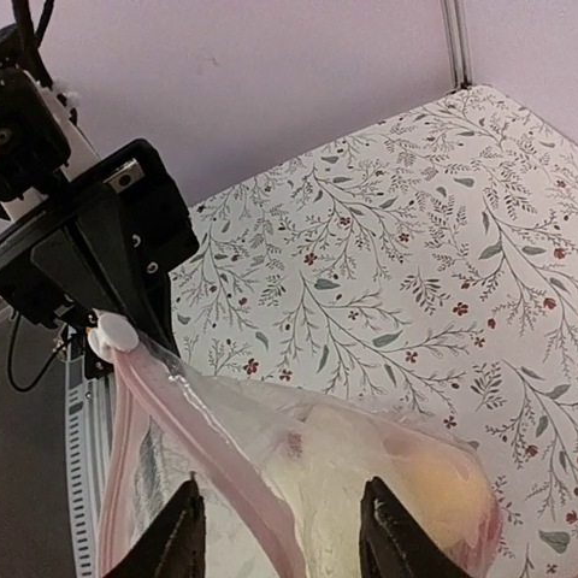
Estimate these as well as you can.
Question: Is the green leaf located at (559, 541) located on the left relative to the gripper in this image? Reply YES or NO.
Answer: NO

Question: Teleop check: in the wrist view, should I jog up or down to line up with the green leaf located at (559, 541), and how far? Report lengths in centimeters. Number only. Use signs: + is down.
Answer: 22.4

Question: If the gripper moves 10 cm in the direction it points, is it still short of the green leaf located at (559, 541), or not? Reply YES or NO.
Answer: NO

